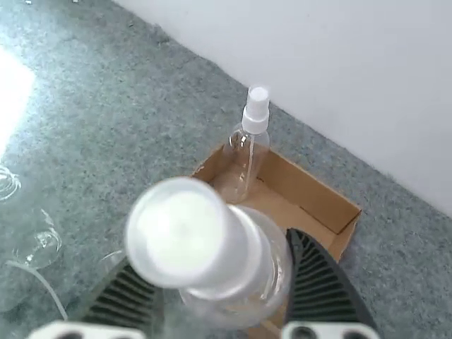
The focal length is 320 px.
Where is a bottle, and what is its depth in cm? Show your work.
Pixel: (245, 150)
Edge pixels: (228, 137), (266, 154)
Size in the image = √((266 - 228)² + (154 - 137)²) = 42 px
Physical size ≈ 4.0 cm
Depth = focal length · physical size / size in the image = 320 · 4.0 / 42 = 30.5 cm
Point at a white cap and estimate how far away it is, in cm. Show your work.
Pixel: (255, 120)
Edge pixels: (253, 134), (260, 87)
Size in the image = √((260 - 253)² + (134 - 87)²) = 48 px
Physical size ≈ 4.2 cm
Depth = focal length · physical size / size in the image = 320 · 4.2 / 48 = 28.0 cm
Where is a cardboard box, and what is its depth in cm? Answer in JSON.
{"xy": [286, 193], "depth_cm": 37.4}
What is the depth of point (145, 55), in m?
0.486
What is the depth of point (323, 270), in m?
0.100
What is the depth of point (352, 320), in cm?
8.2
